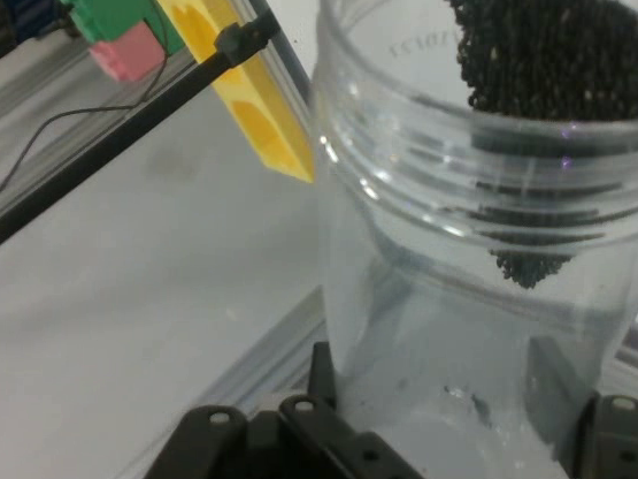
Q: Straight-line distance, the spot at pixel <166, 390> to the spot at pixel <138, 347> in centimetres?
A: 14.1 centimetres.
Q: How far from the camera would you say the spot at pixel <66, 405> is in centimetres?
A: 114.6 centimetres.
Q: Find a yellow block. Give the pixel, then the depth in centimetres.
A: <250, 99>, 90.8 centimetres
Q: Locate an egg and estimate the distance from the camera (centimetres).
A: Egg not found.
